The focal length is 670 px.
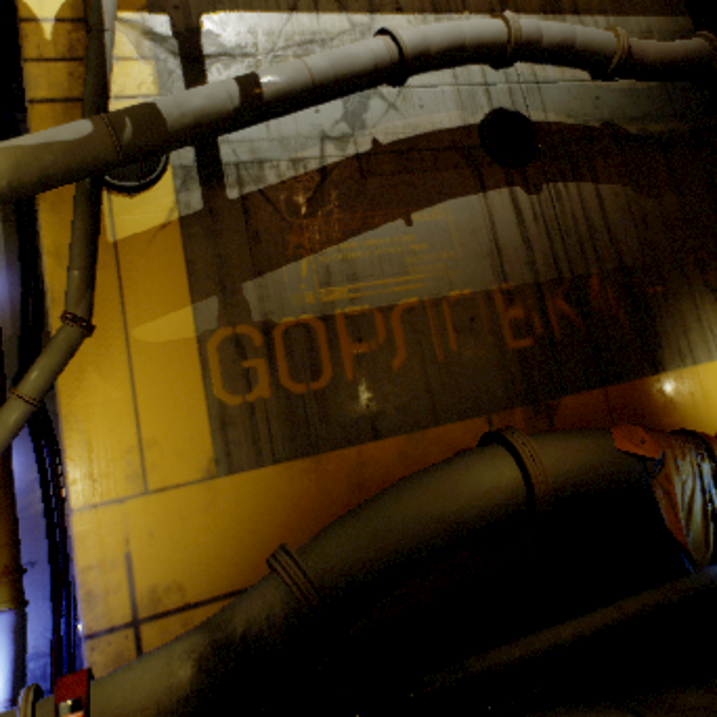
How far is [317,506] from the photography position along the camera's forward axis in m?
7.07

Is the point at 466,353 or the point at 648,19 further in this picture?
the point at 648,19

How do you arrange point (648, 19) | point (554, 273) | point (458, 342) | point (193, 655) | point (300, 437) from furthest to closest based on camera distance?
point (648, 19) > point (554, 273) > point (458, 342) > point (300, 437) > point (193, 655)

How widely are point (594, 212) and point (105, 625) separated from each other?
23.4 feet

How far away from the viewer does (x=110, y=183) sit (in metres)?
6.64

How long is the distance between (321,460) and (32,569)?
2.84m

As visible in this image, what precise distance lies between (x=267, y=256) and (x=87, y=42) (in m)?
3.01

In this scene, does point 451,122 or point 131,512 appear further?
point 451,122

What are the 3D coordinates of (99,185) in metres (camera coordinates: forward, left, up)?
(6.29, 2.50, 1.69)

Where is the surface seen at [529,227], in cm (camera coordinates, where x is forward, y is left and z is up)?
(823, -214, 167)

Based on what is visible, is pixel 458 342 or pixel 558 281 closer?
pixel 458 342

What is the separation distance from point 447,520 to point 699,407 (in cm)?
447

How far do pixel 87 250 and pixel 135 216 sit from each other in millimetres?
763

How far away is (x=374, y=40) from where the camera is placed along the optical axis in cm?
651

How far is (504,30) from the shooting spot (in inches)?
275

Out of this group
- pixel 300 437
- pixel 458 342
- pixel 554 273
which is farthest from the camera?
pixel 554 273

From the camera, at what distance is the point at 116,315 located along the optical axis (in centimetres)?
662

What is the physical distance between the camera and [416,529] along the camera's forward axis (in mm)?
6025

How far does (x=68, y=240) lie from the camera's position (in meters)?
6.54

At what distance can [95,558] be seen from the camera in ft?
21.0

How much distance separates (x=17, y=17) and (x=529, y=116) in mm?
6154

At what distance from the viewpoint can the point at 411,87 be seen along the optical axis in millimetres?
7942

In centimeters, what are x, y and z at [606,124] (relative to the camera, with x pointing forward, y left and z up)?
(883, -343, 324)
